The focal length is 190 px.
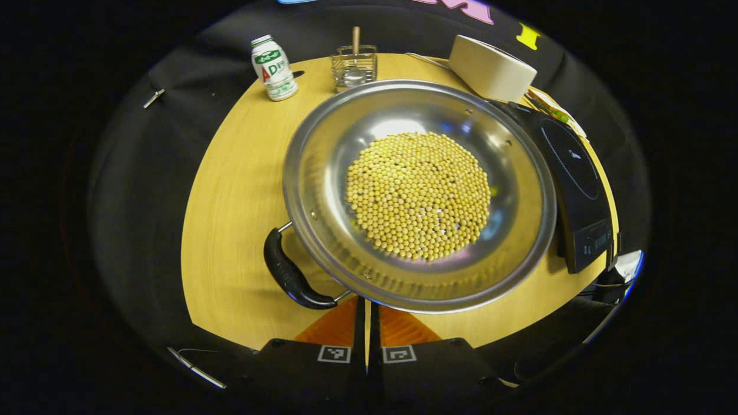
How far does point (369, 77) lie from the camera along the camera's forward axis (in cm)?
25.2

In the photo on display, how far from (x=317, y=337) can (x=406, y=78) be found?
1.630ft

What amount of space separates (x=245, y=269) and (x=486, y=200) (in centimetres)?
30.3

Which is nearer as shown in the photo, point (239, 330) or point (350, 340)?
point (350, 340)

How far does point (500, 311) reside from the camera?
154 millimetres

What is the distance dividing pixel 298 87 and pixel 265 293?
43.4 centimetres

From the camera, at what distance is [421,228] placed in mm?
183

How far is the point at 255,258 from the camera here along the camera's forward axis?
0.187 m

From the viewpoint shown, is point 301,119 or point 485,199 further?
point 301,119

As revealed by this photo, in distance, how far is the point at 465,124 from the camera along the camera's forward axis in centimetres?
20.8

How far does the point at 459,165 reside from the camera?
0.210 m

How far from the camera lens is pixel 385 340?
0.074m

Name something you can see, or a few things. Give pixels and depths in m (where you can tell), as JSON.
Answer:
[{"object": "black induction cooktop", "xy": [570, 173]}, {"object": "wooden table", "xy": [238, 191], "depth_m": 0.220}, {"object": "wide steel pot", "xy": [321, 173]}, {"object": "small white bottle", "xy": [274, 67]}, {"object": "wire basket", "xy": [355, 64]}, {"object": "white toaster", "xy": [491, 67]}]

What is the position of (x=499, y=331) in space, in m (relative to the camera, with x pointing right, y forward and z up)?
(0.164, 0.142, -0.176)

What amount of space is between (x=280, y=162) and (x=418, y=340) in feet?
0.875

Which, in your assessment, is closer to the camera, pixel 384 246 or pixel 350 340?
pixel 350 340

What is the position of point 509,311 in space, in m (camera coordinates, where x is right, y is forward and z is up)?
(0.177, 0.152, -0.149)

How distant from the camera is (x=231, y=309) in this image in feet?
0.522
